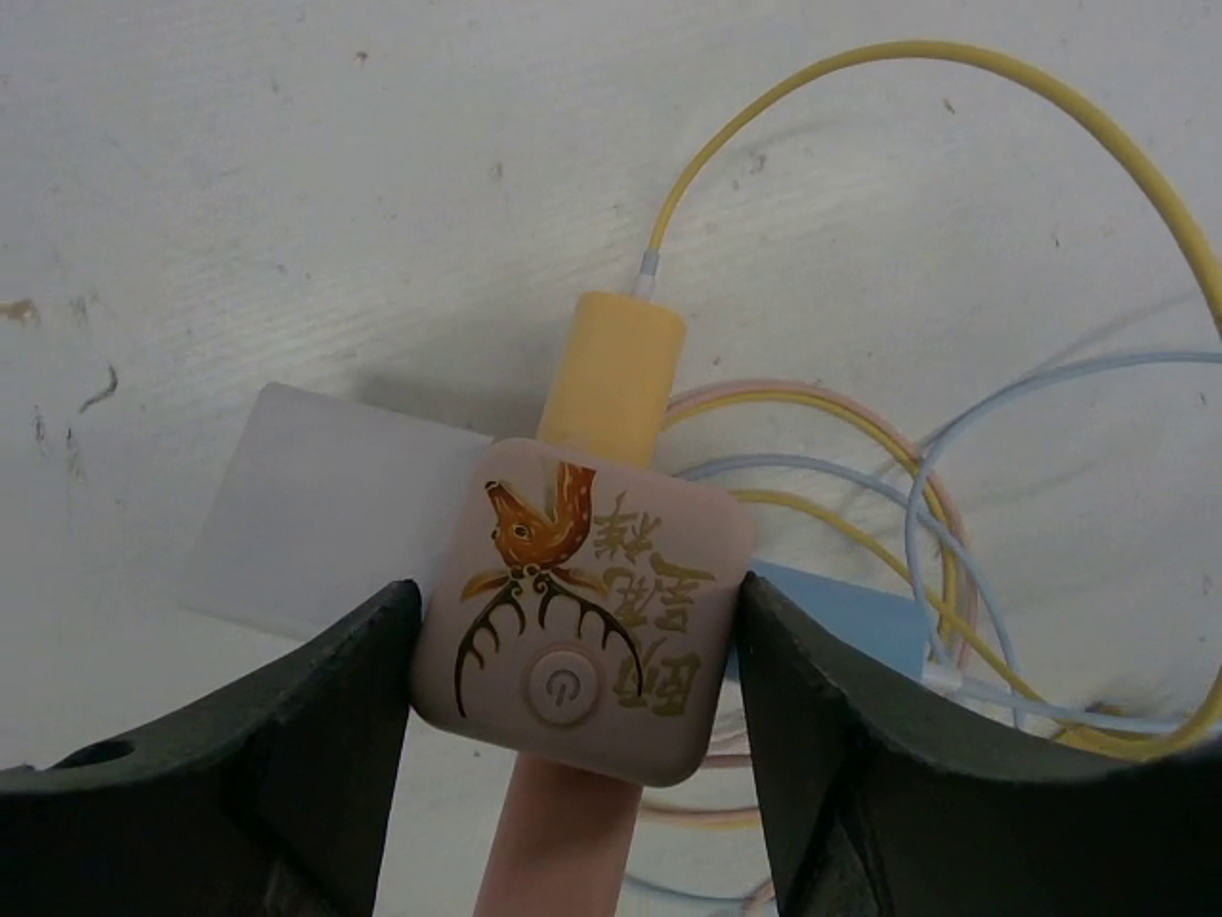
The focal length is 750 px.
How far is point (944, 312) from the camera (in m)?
0.229
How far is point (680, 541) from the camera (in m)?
0.136
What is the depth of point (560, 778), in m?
0.142
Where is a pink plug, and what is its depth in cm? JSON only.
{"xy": [556, 839], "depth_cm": 14.1}
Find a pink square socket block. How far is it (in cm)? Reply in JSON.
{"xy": [587, 608], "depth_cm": 13.3}
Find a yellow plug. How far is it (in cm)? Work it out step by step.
Location: (615, 369)
Opposite edges: (562, 360), (670, 392)
Apparent size = sqrt((670 - 562)^2 + (392 - 360)^2) = 113 px
Real size ≈ 2.5 cm
Distance = focal length * real size / apparent size = 750 * 2.5 / 113 = 16.6 cm
